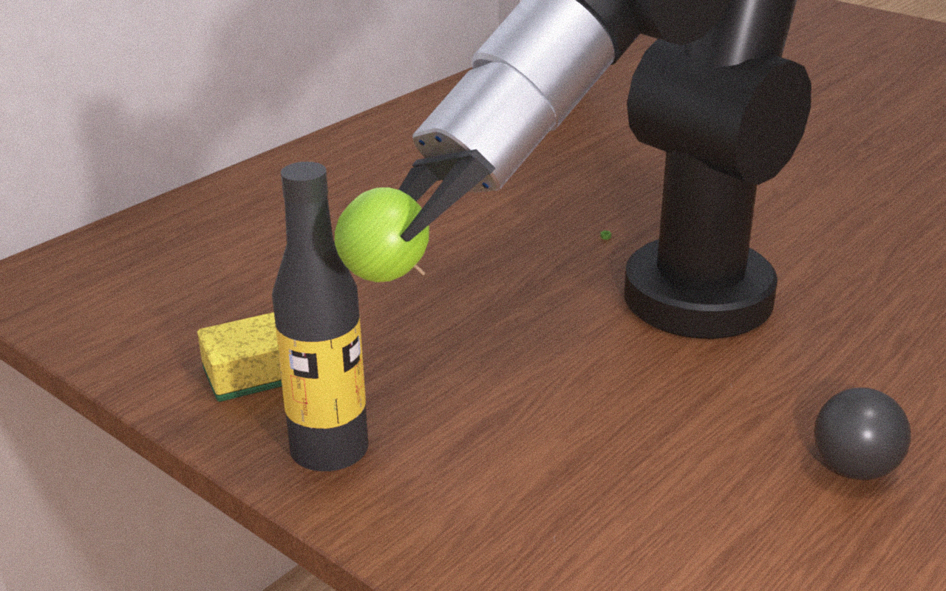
The ball has a width of 0.065 m.
The span of the bottle from edge to edge is 0.058 m.
The ball lies at roughly 0.812 m from the camera.
Comparing the sponge at 241,357 with the bottle, the object at greater depth is the sponge.
